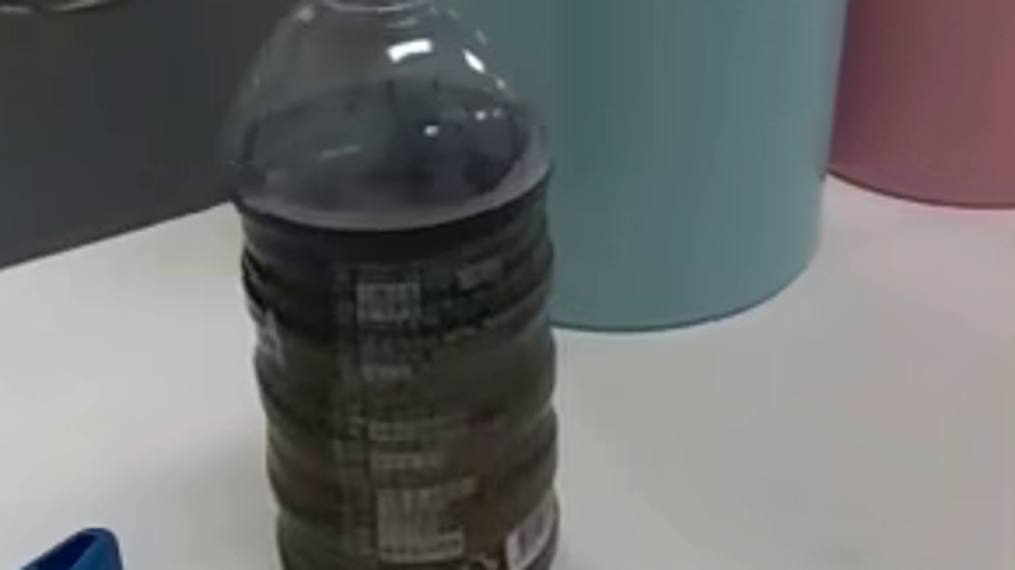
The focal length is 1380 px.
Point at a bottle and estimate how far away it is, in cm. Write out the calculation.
Pixel: (397, 260)
Edges: (247, 267), (549, 229)
Size in pixels = √((549 − 247)² + (267 − 229)²) = 304 px
Physical size ≈ 6.3 cm
Depth = focal length × physical size / size in pixels = 1380 × 6.3 / 304 = 28.6 cm
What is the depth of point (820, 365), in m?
0.436
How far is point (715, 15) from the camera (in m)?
0.400
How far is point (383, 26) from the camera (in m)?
0.268
